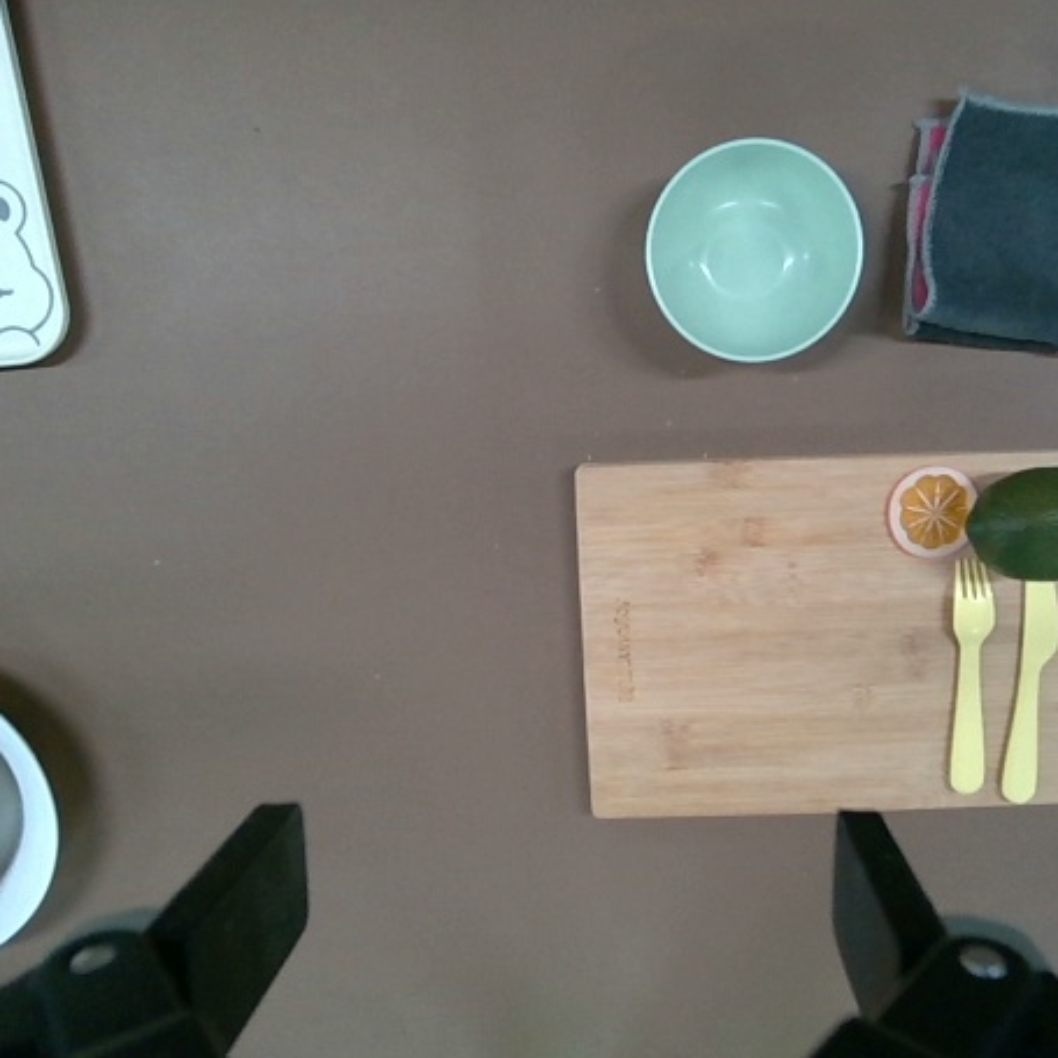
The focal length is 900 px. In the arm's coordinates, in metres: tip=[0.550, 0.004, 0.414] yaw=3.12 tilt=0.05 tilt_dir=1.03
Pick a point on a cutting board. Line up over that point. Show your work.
Cutting board: at (768, 652)
Spot straight below the gripper: (629, 497)
Gap right in the image ≈ 0.088 m
Gap up in the image ≈ -0.102 m
Image right, in the arm's axes = (cos(yaw), sin(yaw)) = (cos(3.12), sin(3.12)) = (-1.000, 0.022)
Image up, in the arm's axes = (-sin(yaw), cos(yaw)) = (-0.022, -1.000)
Move = gap right × image right + gap up × image up = 0.088 × (-1.000, 0.022) + (-0.102) × (-0.022, -1.000) = (-0.086, 0.104) m
Target = tip + move = (0.550, 0.004) + (-0.086, 0.104) = (0.464, 0.108) m
Distance to move = √((-0.086)² + 0.104²) = 0.135 m
Lined up before the move (within 0.02 m)? 0.135 ≥ 0.02, so no
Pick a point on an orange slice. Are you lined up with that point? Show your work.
Orange slice: at (928, 505)
Spot straight below the gripper: (629, 497)
Gap right in the image ≈ 0.185 m
Gap up in the image ≈ -0.006 m
Image right, in the arm's axes = (cos(yaw), sin(yaw)) = (cos(3.12), sin(3.12)) = (-1.000, 0.022)
Image up, in the arm's axes = (-sin(yaw), cos(yaw)) = (-0.022, -1.000)
Move = gap right × image right + gap up × image up = 0.185 × (-1.000, 0.022) + (-0.006) × (-0.022, -1.000) = (-0.185, 0.010) m
Target = tip + move = (0.550, 0.004) + (-0.185, 0.010) = (0.365, 0.014) m
Distance to move = √((-0.185)² + 0.010²) = 0.185 m
Lined up (within 0.02 m)? 0.185 ≥ 0.02, so no
